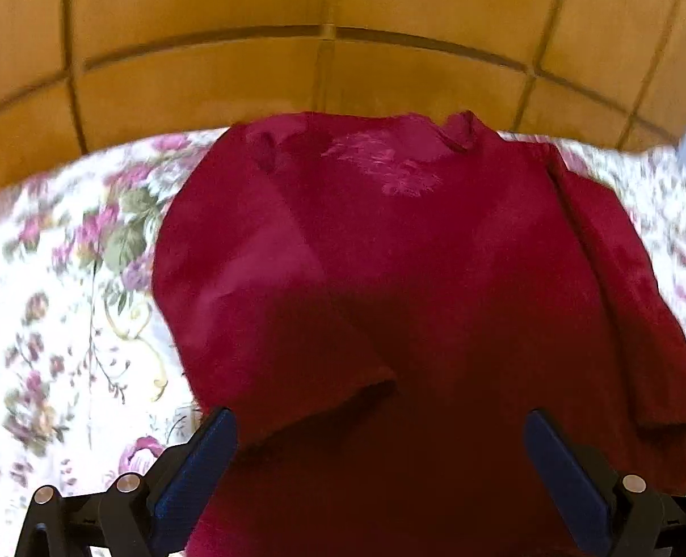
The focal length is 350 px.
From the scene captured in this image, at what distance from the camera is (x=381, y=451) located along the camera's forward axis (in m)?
0.155

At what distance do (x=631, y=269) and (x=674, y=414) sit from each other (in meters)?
0.150

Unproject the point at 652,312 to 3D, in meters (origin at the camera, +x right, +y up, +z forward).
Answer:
(0.264, -0.022, 0.213)

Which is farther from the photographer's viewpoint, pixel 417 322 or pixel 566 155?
pixel 566 155

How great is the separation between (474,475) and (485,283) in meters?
0.136

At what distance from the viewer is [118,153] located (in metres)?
0.398

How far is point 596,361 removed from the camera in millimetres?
192

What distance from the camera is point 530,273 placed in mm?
247

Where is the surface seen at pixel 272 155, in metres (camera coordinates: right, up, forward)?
(-0.065, 0.112, 0.301)

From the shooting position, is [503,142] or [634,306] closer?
[634,306]

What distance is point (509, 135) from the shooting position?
0.524 metres

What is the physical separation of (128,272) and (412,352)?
0.227 metres

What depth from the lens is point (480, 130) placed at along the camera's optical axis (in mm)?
419

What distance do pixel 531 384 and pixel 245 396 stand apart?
0.530 feet

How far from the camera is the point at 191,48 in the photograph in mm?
380

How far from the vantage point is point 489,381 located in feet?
0.598

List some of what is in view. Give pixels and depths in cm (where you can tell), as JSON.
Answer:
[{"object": "floral cloth", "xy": [41, 332]}, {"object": "small dark red knit sweater", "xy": [382, 286], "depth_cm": 22.9}]

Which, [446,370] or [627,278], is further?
[627,278]
